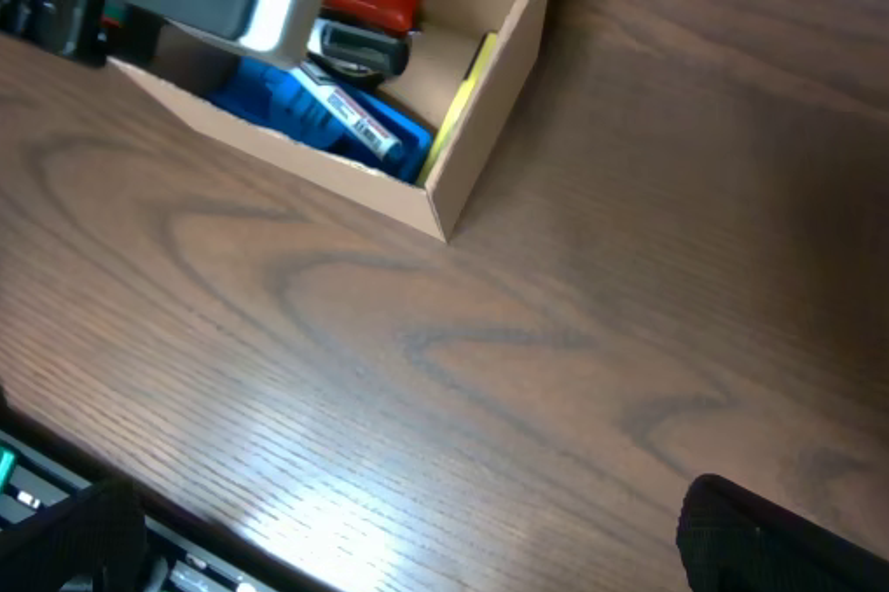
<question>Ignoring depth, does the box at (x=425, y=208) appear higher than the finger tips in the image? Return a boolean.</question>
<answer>true</answer>
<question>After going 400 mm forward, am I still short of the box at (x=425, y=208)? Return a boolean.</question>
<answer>false</answer>
